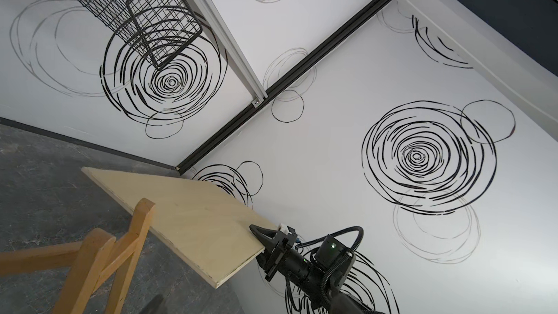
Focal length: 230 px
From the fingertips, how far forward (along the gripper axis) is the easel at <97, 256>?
6.0 cm more.

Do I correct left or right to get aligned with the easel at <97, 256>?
Left, I think.

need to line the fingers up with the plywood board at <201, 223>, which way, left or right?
Looks like left.

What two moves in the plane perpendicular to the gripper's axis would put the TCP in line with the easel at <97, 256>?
In the gripper's frame, pointing the fingers straight at the easel at <97, 256> calls for a shift of 11.0 cm to the left and 3.8 cm down.

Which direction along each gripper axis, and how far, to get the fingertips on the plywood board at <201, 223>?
Move the gripper 9.2 cm to the left, 19.0 cm down and 28.4 cm forward.

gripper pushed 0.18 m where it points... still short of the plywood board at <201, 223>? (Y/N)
Y

